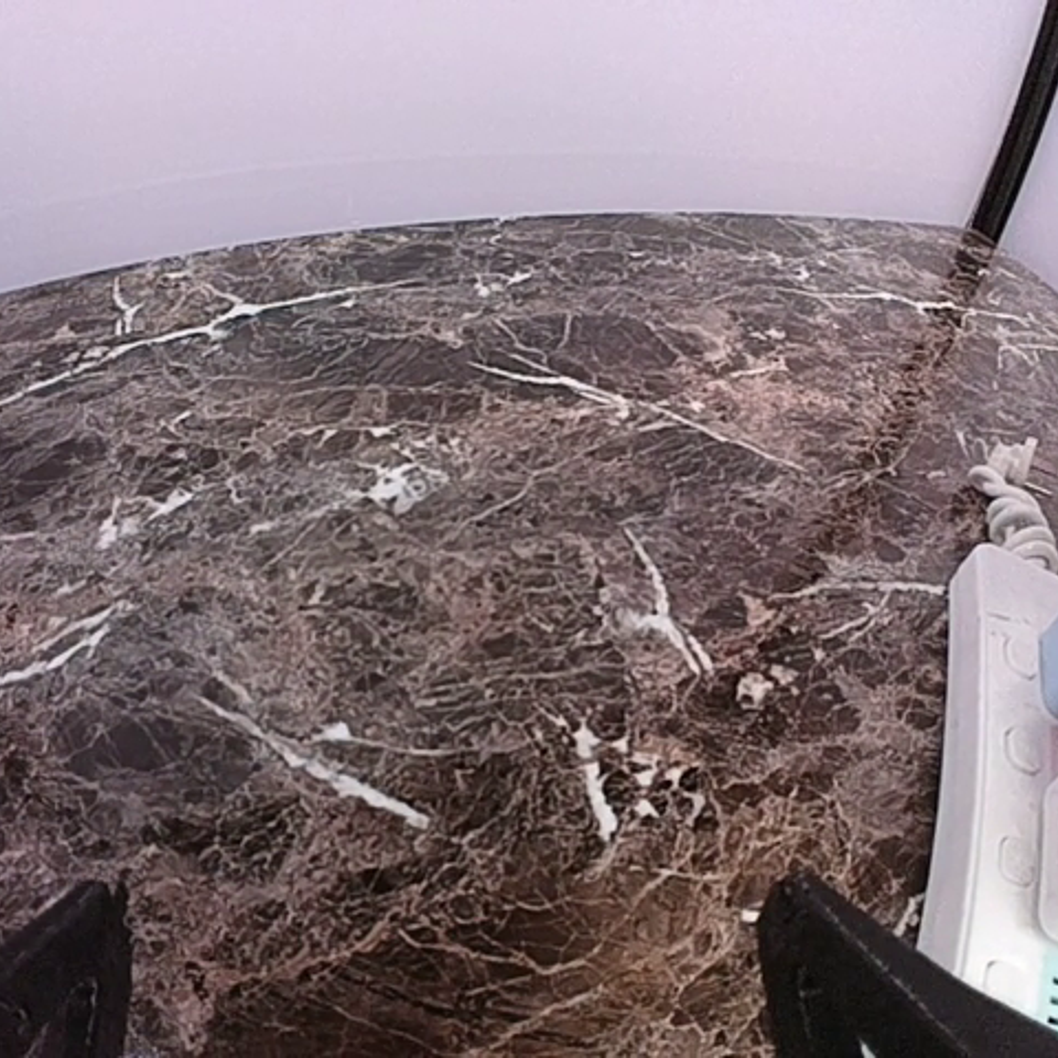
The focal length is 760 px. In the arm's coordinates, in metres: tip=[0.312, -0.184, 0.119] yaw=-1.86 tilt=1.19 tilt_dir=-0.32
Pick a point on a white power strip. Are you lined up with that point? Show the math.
White power strip: pixel (1008, 748)
Going straight down, the gripper lands at: (422, 1026)
Gap right in the image ≈ 0.192 m
Gap up in the image ≈ 0.058 m
Image right, in the arm's axes = (cos(yaw), sin(yaw)) = (cos(-1.86), sin(-1.86)) = (-0.285, -0.958)
Image up, in the arm's axes = (-sin(yaw), cos(yaw)) = (0.958, -0.285)
Move = gap right × image right + gap up × image up = 0.192 × (-0.285, -0.958) + 0.058 × (0.958, -0.285) = (0.001, -0.200) m
New position = tip + move = (0.312, -0.184) + (0.001, -0.200) = (0.313, -0.384) m
Length of the move = √(0.001² + (-0.200)²) = 0.200 m
Lined up (within 0.02 m)? 0.200 ≥ 0.02, so no
